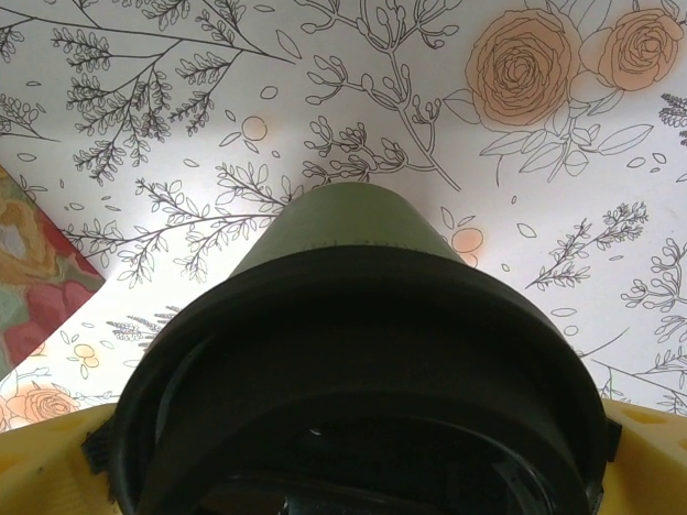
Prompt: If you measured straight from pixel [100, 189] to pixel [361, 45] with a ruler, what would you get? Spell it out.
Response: eleven centimetres

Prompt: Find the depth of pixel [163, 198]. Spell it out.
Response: seventeen centimetres

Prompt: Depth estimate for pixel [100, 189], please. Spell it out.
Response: seventeen centimetres

